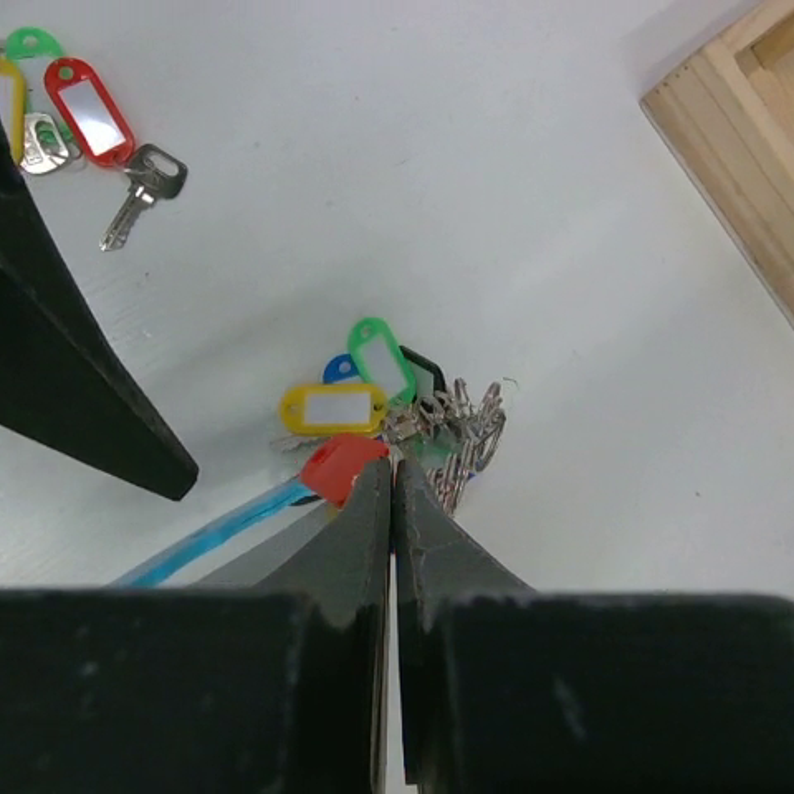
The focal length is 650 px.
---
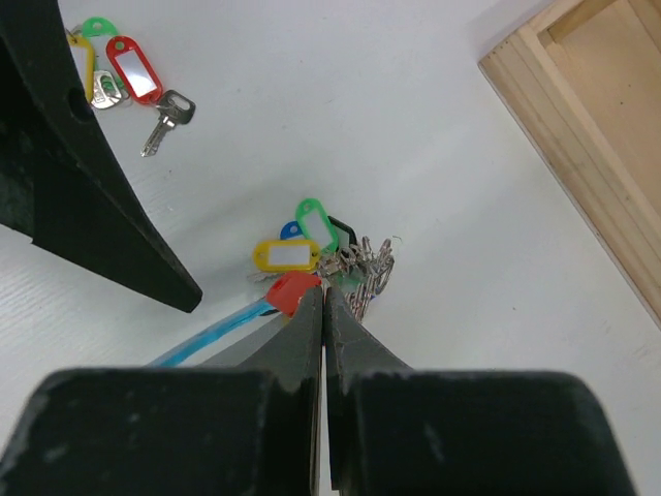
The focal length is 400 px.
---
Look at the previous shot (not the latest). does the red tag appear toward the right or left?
Left
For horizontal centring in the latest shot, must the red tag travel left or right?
Right
